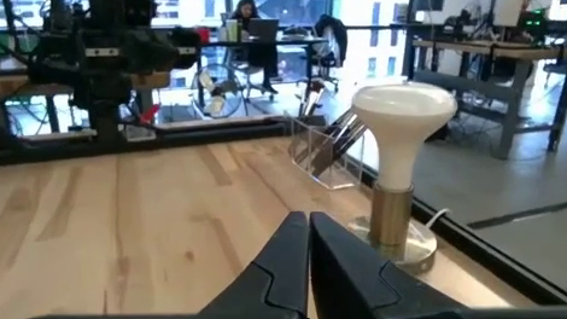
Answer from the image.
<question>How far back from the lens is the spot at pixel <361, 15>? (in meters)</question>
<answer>4.909</answer>
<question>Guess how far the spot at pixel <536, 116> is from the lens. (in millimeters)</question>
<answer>3384</answer>
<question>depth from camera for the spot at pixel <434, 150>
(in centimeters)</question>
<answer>327.5</answer>
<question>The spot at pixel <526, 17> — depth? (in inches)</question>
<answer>116.7</answer>
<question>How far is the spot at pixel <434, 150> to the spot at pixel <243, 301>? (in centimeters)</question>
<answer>345.4</answer>
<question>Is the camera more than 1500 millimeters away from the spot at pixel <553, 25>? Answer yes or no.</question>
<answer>Yes.</answer>
